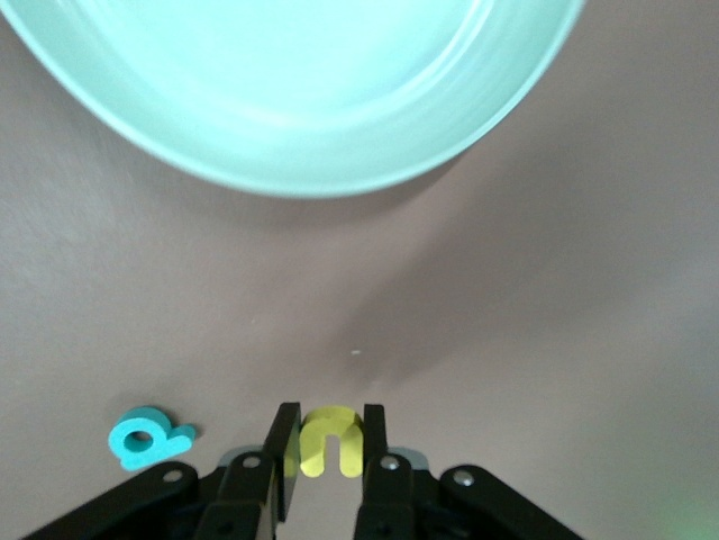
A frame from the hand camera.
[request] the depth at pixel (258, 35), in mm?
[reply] Maybe 159 mm.
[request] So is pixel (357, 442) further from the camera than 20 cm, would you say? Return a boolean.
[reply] False
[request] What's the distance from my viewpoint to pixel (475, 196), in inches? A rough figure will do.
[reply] Approximately 8 in.
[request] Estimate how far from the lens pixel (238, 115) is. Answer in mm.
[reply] Approximately 164 mm.
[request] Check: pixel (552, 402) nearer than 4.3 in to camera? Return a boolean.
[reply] False
